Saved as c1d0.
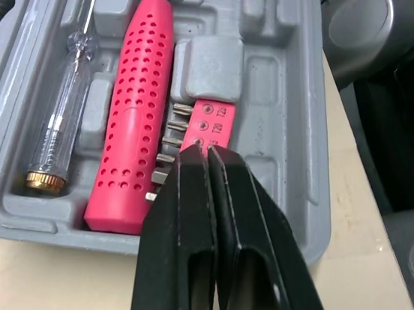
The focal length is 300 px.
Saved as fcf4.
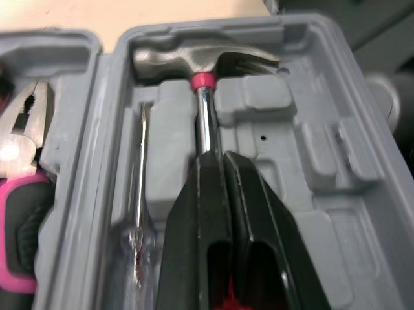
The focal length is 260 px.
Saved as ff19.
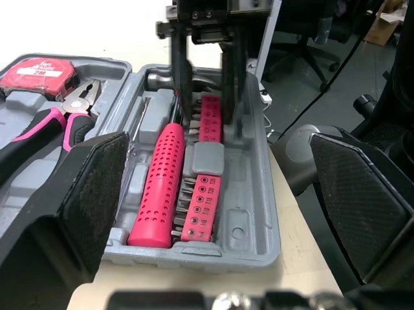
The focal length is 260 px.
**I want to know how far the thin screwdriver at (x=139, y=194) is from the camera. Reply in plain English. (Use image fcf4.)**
It's 101 millimetres away.

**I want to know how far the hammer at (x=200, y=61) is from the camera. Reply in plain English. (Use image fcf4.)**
Roughly 122 millimetres.

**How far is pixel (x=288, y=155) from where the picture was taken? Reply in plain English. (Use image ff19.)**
Close to 409 millimetres.

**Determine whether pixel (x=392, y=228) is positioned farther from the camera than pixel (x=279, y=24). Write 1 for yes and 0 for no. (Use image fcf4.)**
0

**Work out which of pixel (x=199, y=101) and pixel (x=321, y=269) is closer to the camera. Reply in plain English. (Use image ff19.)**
Pixel (x=321, y=269) is nearer the lens.

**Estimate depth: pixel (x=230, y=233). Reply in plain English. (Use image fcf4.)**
Approximately 59 millimetres.

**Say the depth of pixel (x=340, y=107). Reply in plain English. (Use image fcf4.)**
114 millimetres, roughly.

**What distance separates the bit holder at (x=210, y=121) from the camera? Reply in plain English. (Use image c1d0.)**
It's roughly 112 millimetres from the lens.

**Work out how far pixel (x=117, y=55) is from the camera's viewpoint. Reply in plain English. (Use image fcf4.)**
That's 120 millimetres.

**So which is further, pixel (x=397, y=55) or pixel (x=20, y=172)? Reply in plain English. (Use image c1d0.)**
That would be pixel (x=397, y=55).

